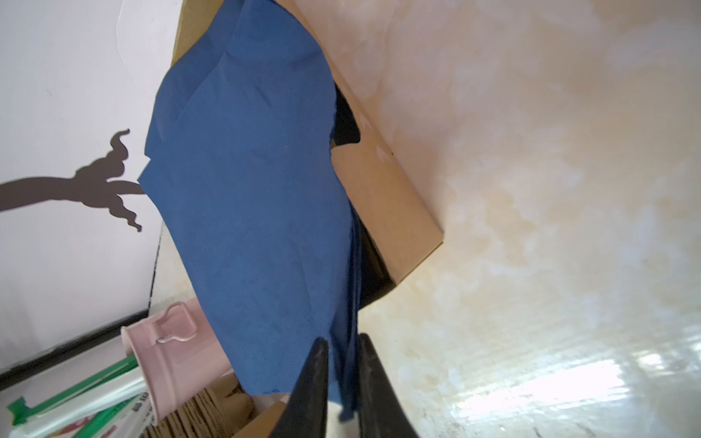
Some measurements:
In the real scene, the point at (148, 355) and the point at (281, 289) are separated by 17 cm, point to point.
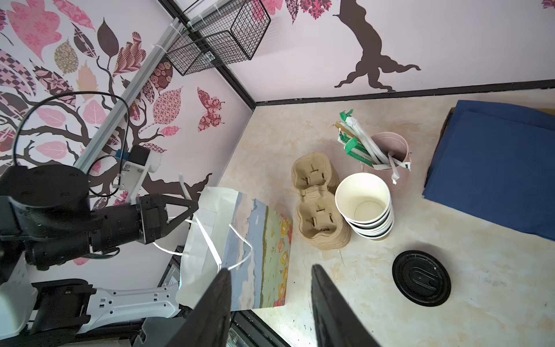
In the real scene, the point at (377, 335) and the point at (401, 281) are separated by 12 cm, point to point.
